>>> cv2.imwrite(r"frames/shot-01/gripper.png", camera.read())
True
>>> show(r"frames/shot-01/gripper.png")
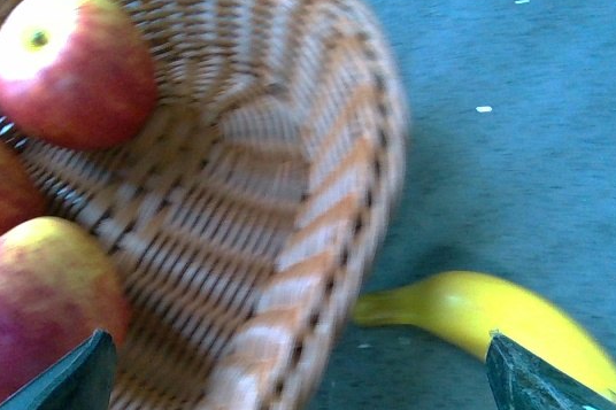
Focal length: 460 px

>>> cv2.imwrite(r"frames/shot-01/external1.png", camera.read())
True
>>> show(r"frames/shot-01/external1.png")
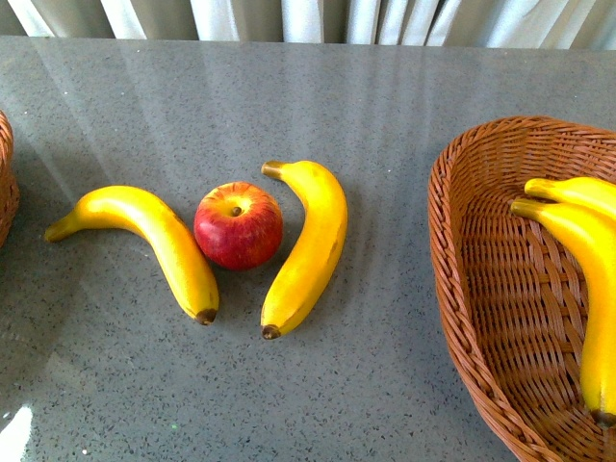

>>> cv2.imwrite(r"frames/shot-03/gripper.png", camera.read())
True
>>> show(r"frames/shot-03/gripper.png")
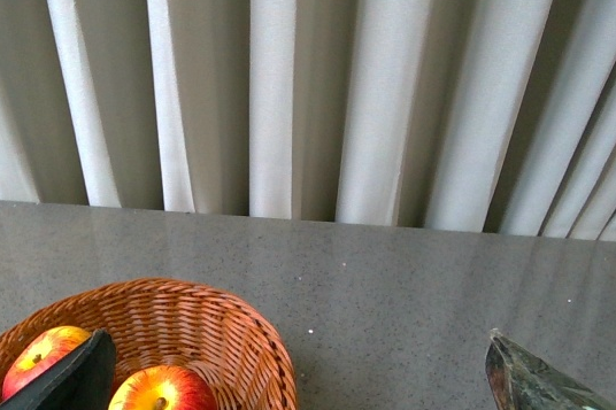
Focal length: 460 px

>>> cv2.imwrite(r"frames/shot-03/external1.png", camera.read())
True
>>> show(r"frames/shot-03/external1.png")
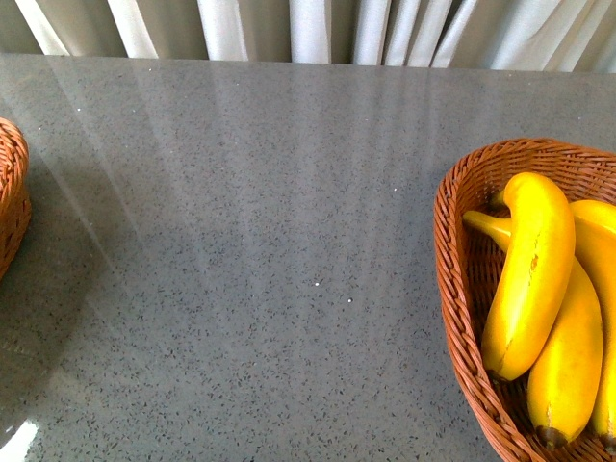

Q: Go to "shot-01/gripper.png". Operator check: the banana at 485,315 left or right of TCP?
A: Right
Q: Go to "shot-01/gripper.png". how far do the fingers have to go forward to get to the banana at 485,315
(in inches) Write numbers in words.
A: Three inches
